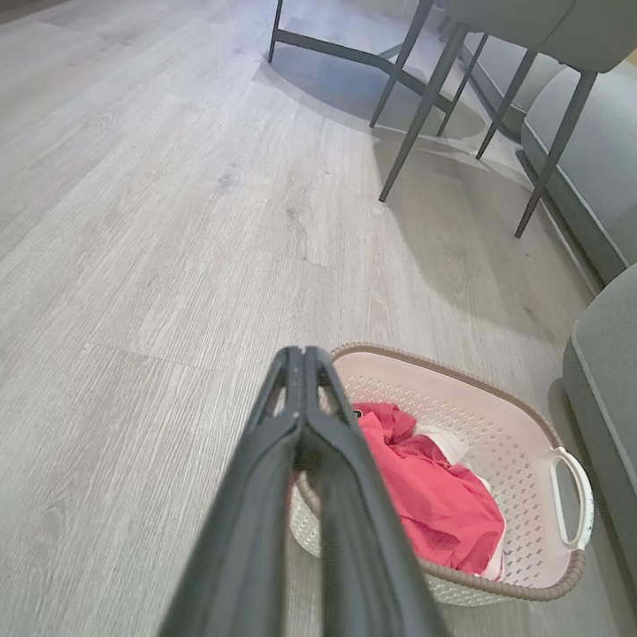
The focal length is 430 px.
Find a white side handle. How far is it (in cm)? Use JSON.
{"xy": [561, 456], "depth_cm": 47.9}
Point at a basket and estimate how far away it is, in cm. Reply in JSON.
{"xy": [514, 456], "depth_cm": 53.4}
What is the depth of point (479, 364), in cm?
77.3
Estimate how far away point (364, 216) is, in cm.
103.6
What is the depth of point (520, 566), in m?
0.447
